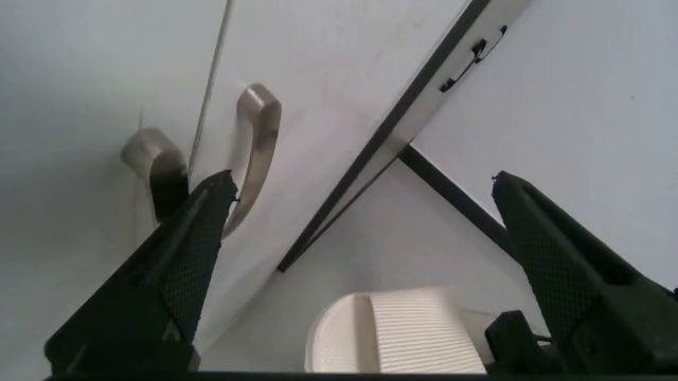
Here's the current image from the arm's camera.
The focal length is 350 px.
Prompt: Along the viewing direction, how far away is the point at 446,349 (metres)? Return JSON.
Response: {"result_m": 0.272}

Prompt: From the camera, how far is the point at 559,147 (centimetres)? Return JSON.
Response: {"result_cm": 98.6}

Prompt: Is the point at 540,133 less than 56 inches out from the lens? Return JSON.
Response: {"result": true}

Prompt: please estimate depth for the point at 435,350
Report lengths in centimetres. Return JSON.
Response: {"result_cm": 26.9}

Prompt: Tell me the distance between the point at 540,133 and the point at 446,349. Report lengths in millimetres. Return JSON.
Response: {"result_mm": 952}

